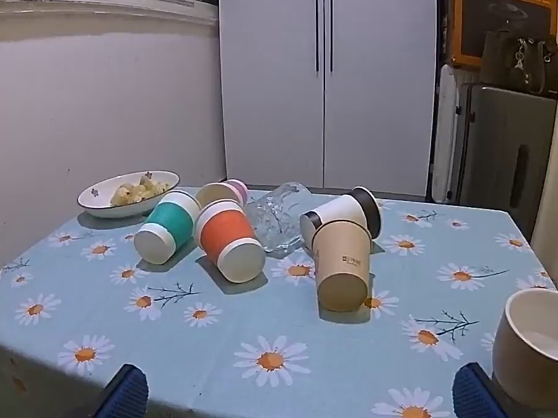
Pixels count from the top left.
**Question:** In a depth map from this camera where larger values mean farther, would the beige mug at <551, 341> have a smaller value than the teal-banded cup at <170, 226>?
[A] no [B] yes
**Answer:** [B] yes

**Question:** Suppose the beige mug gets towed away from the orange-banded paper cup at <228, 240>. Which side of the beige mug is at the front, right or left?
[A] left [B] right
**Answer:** [B] right

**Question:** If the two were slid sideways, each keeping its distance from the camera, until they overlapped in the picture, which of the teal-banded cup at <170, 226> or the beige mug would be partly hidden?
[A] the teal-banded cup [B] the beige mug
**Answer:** [A] the teal-banded cup

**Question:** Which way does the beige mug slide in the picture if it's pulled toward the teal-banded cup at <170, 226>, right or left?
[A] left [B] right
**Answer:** [A] left

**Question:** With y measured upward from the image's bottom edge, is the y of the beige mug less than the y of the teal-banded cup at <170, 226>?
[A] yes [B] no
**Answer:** [A] yes

